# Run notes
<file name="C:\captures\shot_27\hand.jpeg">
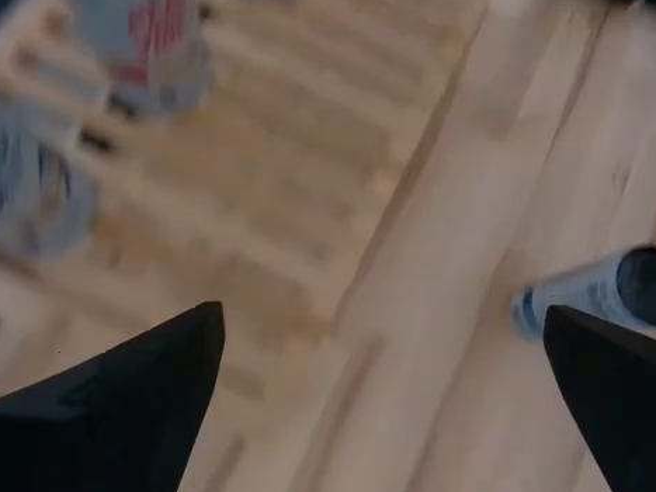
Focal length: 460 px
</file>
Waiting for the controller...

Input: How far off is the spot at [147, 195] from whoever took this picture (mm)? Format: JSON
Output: {"value_mm": 261}
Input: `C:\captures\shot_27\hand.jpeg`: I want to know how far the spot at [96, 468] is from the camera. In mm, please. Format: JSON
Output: {"value_mm": 62}
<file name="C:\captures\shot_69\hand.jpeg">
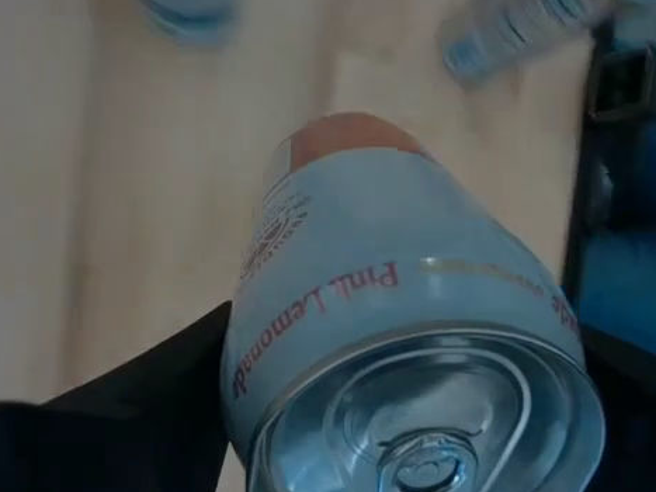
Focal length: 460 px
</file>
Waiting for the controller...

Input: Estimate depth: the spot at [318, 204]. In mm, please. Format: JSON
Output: {"value_mm": 86}
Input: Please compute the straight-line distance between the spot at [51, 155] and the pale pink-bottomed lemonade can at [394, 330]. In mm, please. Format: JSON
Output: {"value_mm": 263}
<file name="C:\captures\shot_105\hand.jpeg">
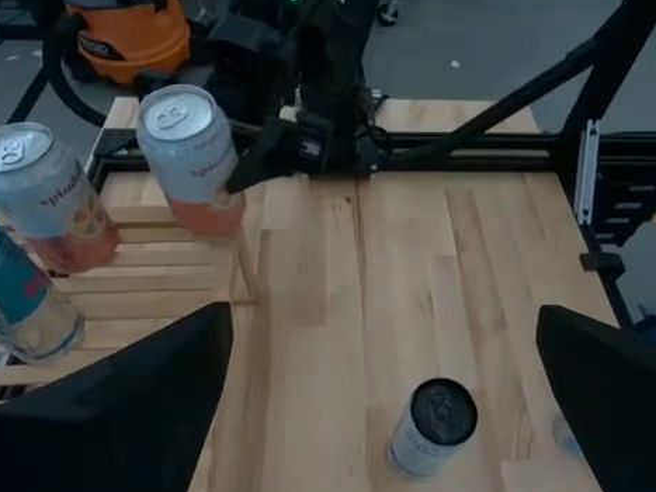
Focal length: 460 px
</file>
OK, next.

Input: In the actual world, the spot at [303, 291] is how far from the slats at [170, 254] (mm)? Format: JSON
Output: {"value_mm": 213}
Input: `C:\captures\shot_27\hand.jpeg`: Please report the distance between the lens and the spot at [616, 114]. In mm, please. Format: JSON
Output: {"value_mm": 496}
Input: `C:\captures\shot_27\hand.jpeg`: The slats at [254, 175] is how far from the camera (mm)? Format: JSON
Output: {"value_mm": 269}
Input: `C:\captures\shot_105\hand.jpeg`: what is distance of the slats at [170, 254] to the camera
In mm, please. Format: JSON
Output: {"value_mm": 435}
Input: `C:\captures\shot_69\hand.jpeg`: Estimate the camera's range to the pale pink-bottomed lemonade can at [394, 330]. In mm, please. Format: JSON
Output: {"value_mm": 61}
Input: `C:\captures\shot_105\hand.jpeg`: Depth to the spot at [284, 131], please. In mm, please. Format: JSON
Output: {"value_mm": 403}
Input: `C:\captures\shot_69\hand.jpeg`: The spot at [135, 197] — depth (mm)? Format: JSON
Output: {"value_mm": 271}
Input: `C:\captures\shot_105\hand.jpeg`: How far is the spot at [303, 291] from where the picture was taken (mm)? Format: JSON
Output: {"value_mm": 605}
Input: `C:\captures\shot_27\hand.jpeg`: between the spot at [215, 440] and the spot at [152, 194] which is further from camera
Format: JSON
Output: {"value": "spot at [215, 440]"}
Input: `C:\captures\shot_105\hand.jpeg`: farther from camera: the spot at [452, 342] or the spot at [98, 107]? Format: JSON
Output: {"value": "spot at [98, 107]"}
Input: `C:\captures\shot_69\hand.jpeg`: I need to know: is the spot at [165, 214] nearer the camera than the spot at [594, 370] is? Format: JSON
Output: {"value": false}
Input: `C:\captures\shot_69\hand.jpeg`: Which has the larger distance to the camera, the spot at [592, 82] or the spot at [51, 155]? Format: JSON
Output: {"value": "spot at [592, 82]"}
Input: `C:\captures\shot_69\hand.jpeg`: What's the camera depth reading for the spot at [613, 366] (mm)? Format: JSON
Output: {"value_mm": 72}
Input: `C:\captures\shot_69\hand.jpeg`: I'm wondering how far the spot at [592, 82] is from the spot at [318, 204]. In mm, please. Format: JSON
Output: {"value_mm": 338}
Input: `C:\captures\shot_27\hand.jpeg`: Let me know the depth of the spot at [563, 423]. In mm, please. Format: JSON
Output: {"value_mm": 406}
